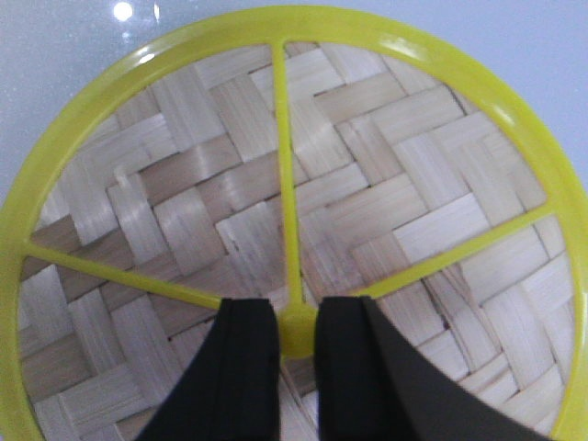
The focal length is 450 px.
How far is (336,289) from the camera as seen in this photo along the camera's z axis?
0.140 metres

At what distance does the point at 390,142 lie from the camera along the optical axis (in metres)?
0.152

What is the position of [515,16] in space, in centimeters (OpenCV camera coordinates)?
(9.2, -7.9, 18.7)

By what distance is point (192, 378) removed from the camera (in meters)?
0.098

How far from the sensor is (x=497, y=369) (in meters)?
0.148

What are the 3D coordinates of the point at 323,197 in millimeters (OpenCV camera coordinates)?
(11, -4, 145)

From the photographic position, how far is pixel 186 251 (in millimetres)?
143

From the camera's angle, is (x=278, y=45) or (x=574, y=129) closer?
(x=278, y=45)

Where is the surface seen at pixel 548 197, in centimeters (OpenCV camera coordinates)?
(9.0, -0.5, 15.9)

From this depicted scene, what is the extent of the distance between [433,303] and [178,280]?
0.081 meters

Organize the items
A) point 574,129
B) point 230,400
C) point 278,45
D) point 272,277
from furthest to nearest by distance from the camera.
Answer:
point 574,129 → point 278,45 → point 272,277 → point 230,400

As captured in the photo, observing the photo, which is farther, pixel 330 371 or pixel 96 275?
pixel 96 275

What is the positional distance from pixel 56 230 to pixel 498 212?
14.9 centimetres

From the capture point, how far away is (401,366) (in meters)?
0.092

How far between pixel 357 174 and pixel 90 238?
91mm

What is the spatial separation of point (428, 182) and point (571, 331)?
72 mm

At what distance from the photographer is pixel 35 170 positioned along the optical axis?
6.23 inches

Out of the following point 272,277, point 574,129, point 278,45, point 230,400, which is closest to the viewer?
point 230,400

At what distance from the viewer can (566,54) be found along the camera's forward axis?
0.611 ft

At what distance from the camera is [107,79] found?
16.1cm

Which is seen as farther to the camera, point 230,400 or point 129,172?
point 129,172
